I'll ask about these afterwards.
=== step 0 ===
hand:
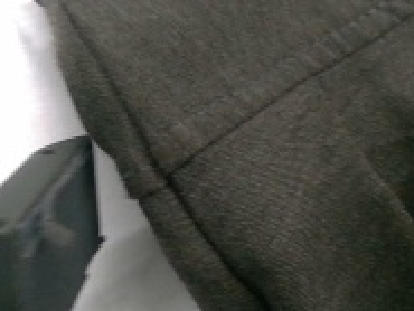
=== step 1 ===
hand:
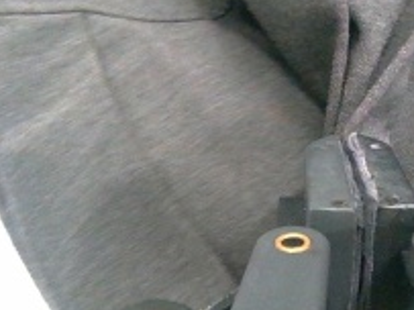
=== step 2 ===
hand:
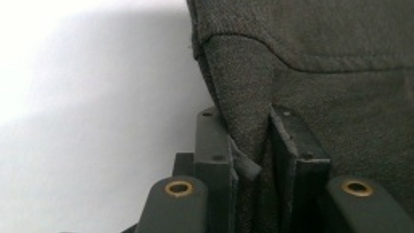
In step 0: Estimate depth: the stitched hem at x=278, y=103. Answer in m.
The stitched hem at x=278, y=103 sits 0.100 m from the camera.
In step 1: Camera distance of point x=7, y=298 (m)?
The distance between the lens and point x=7, y=298 is 0.144 m.
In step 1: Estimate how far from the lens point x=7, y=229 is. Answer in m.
Point x=7, y=229 is at a depth of 0.143 m.
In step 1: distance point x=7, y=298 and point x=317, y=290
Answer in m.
Measured point to point, point x=7, y=298 and point x=317, y=290 are 0.112 m apart.
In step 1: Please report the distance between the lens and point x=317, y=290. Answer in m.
The distance between the lens and point x=317, y=290 is 0.063 m.
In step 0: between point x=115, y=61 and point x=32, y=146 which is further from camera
Of point x=115, y=61 and point x=32, y=146, the one farther from the camera is point x=32, y=146.
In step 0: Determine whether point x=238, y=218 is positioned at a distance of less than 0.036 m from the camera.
no
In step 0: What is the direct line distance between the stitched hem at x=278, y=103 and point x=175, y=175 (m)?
Going straight from the stitched hem at x=278, y=103 to point x=175, y=175 covers 0.027 m.
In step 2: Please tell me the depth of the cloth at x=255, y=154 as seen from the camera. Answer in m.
The photo places the cloth at x=255, y=154 at a depth of 0.098 m.
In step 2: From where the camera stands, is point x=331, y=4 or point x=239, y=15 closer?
In the comparison between point x=331, y=4 and point x=239, y=15, the closer to the camera is point x=239, y=15.
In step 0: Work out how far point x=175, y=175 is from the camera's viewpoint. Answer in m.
Point x=175, y=175 sits 0.092 m from the camera.
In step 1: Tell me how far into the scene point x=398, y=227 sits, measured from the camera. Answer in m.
Relative to the camera, point x=398, y=227 sits at a depth of 0.078 m.
